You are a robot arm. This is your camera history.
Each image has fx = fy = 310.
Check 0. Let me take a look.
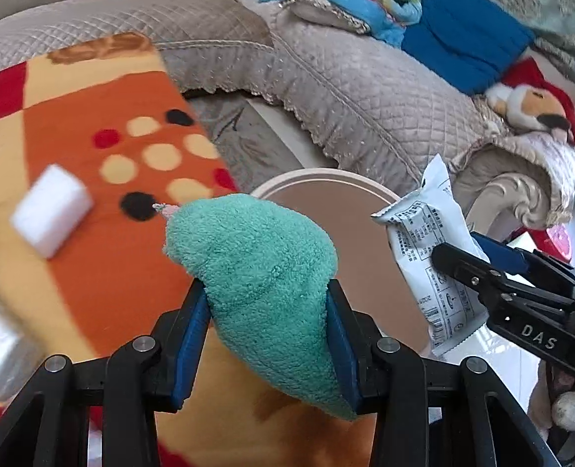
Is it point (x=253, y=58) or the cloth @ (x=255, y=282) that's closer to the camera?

the cloth @ (x=255, y=282)

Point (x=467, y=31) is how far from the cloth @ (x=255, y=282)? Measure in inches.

~44.9 in

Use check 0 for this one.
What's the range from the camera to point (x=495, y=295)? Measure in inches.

~5.1 in

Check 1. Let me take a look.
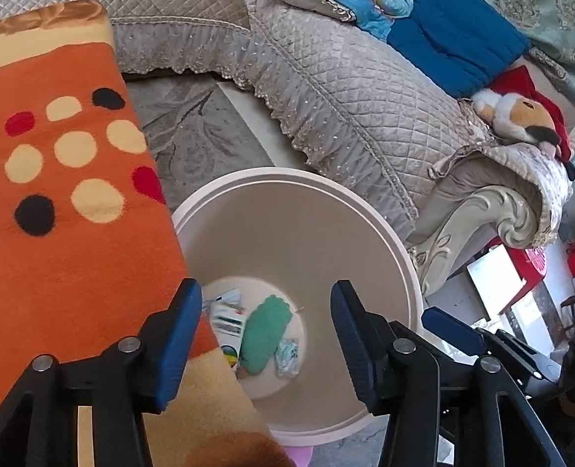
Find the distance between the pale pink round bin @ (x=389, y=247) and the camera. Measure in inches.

~12.8 in

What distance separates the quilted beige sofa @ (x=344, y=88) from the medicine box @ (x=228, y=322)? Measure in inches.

~23.0 in

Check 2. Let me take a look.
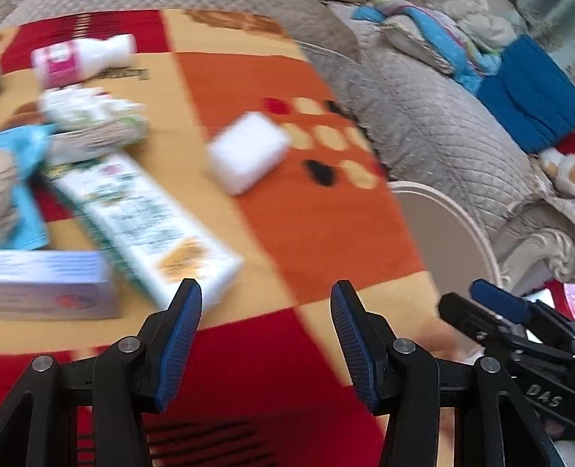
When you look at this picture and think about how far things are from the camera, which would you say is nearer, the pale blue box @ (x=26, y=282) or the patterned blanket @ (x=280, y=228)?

the pale blue box

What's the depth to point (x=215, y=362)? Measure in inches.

~6.4 in

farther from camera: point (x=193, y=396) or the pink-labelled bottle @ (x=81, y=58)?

the pink-labelled bottle @ (x=81, y=58)

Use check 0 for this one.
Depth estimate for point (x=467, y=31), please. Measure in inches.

~29.3 in

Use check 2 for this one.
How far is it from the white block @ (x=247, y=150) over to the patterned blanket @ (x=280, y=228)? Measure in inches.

~2.4 in

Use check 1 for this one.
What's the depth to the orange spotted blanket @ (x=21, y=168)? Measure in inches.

~5.6 in

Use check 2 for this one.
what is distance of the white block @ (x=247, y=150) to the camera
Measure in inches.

~8.4 in

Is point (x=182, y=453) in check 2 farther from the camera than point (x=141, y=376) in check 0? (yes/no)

yes

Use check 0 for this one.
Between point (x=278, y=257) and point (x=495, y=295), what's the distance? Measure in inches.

~4.5 in

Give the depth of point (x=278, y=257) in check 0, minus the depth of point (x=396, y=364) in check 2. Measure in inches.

1.3 in

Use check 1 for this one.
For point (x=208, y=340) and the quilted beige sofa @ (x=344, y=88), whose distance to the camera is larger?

the quilted beige sofa @ (x=344, y=88)

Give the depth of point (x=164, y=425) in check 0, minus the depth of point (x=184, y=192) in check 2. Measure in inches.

-2.9 in

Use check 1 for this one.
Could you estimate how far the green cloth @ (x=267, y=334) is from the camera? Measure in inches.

~17.8 in

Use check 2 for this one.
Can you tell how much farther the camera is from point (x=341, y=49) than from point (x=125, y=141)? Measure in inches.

~32.4 in

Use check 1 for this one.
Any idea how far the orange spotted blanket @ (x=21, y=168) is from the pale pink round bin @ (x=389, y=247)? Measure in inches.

~13.6 in

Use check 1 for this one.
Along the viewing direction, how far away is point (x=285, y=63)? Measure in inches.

~32.1 in

